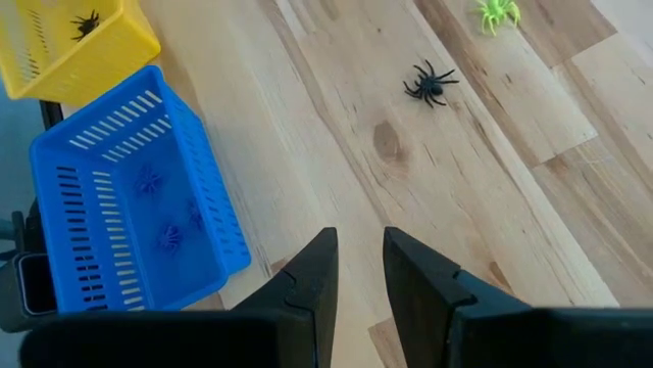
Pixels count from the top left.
Operator: Would the black spider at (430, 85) be left of centre in a horizontally flipped copy of this image?
Robot: yes
Operator: If this photo were rotated 180 degrees, would the black spider end up right of centre?
Robot: no
